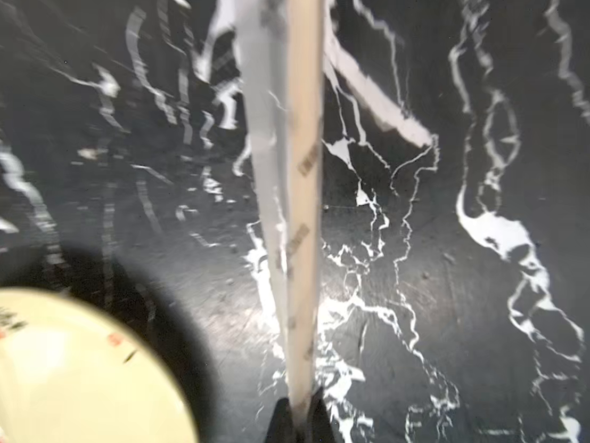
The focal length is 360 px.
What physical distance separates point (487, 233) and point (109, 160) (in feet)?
0.541

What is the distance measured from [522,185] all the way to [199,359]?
0.538ft

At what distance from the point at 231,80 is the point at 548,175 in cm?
13.0

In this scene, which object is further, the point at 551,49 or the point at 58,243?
the point at 58,243

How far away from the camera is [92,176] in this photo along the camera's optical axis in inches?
6.41

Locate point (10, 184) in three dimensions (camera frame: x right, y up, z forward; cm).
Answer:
(-13.2, 1.6, 16.9)

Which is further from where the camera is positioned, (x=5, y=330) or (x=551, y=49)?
(x=5, y=330)

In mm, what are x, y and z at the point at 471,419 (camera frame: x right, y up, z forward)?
(86, -89, 173)

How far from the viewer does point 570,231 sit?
141 millimetres

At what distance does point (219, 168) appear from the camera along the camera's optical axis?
15.4cm

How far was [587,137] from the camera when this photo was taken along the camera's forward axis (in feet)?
0.428

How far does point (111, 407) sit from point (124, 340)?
0.045 metres

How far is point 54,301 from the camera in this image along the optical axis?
17.4 cm

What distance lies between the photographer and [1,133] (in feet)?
0.533

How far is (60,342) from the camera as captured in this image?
7.35 inches

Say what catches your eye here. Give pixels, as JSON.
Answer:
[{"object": "wrapped chopsticks", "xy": [304, 165]}]

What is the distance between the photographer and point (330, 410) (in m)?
0.087
